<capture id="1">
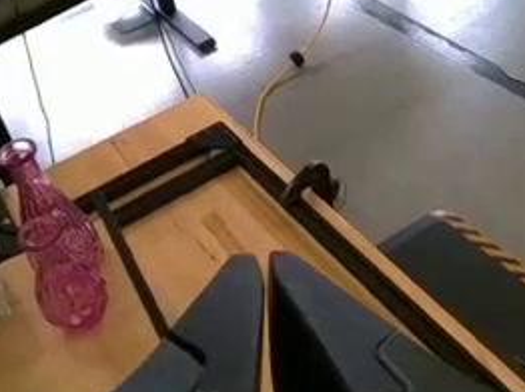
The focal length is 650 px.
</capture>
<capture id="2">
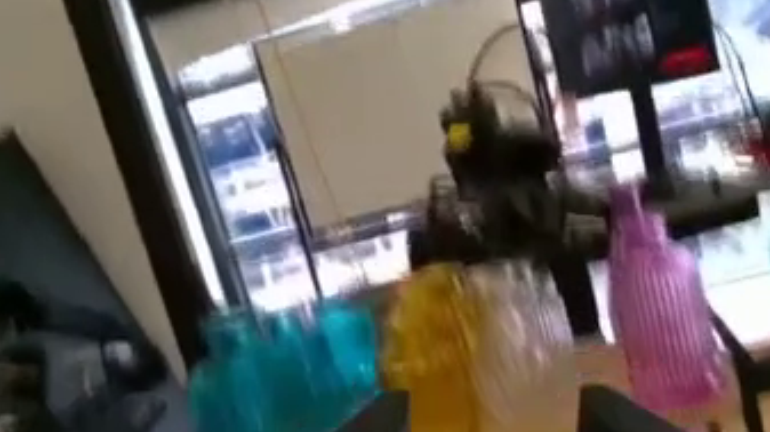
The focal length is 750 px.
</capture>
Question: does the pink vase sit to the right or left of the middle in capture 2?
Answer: right

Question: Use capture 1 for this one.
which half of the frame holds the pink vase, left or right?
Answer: left

